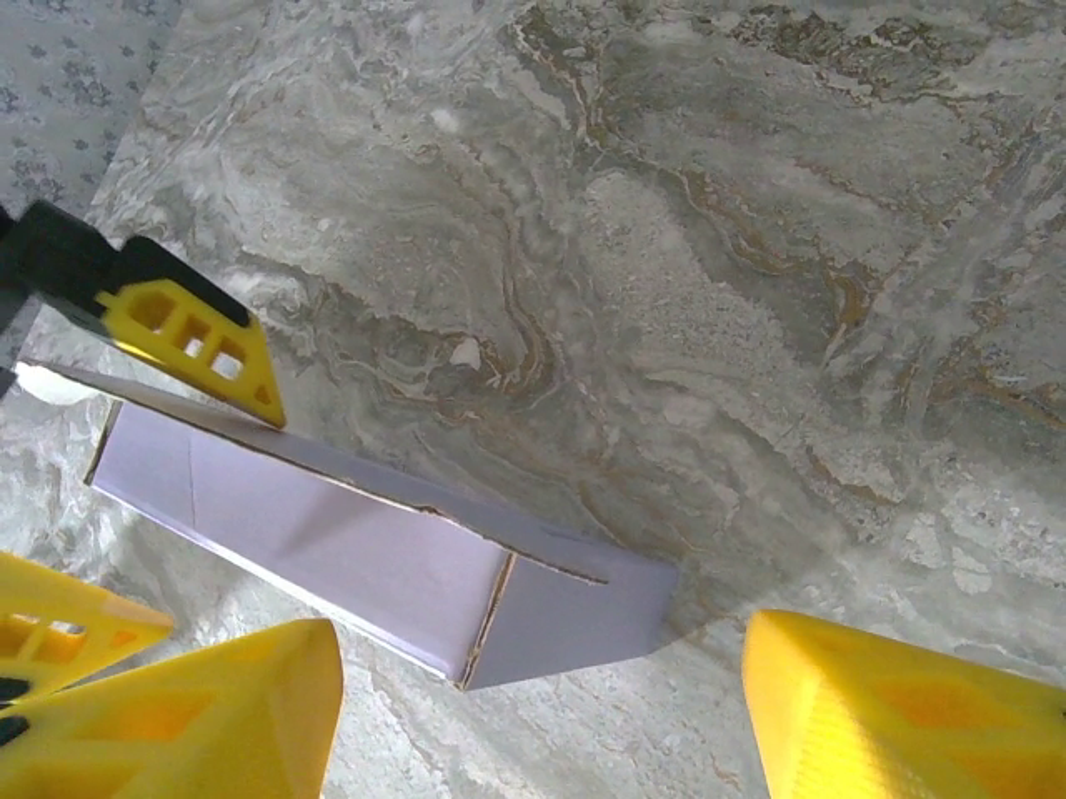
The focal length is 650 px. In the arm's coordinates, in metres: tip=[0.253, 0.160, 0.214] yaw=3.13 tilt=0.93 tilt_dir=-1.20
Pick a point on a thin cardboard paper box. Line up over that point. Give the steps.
Thin cardboard paper box: pixel (490, 595)
Where the gripper would land: (768, 656)
Gap right in the image: about -0.043 m
Gap up in the image: about 0.016 m
Image right, in the arm's axes = (cos(yaw), sin(yaw)) = (cos(3.13), sin(3.13)) = (-1.000, 0.012)
Image up, in the arm's axes = (-sin(yaw), cos(yaw)) = (-0.012, -1.000)
Move = gap right * image right + gap up * image up = -0.043 * (-1.000, 0.012) + 0.016 * (-0.012, -1.000) = (0.043, -0.017) m
Target = tip + move = (0.253, 0.160) + (0.043, -0.017) = (0.296, 0.143) m
Distance to move = sqrt(0.043^2 + (-0.017)^2) = 0.046 m
Lined up before moving (within 0.02 m)? 0.046 >= 0.02, so no
